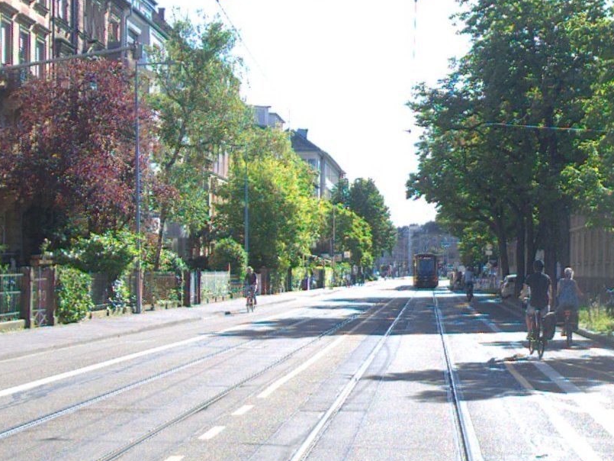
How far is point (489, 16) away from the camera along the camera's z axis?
4868 centimetres

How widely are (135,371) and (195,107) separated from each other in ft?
149

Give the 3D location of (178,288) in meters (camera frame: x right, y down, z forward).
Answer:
(-5.41, 2.34, 53.14)

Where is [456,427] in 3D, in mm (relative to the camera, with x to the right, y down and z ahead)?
(1463, 1835, 11970)

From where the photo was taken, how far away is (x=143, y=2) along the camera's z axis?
7798cm

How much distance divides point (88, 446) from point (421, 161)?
60124 millimetres

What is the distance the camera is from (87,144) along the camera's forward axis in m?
44.8

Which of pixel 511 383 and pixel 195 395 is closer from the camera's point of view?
pixel 195 395

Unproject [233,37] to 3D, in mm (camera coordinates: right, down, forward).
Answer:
(-3597, -9183, 63045)

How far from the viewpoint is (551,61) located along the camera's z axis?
48.6 meters

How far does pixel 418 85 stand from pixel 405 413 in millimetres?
38241

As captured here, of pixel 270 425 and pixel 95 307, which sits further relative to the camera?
pixel 95 307

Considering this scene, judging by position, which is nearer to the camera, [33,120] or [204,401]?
[204,401]

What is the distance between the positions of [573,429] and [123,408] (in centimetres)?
505

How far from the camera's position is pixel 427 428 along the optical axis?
1164cm

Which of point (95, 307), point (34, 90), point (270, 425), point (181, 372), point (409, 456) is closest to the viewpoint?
point (409, 456)

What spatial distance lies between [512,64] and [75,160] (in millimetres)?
16438

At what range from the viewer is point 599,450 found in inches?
399

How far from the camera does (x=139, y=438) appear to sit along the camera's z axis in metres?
11.4

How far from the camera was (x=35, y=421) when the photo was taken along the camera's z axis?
41.5 feet

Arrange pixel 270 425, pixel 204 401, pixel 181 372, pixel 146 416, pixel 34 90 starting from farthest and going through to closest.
pixel 34 90 → pixel 181 372 → pixel 204 401 → pixel 146 416 → pixel 270 425

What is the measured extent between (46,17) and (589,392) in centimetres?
4457

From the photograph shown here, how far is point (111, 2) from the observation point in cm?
6542
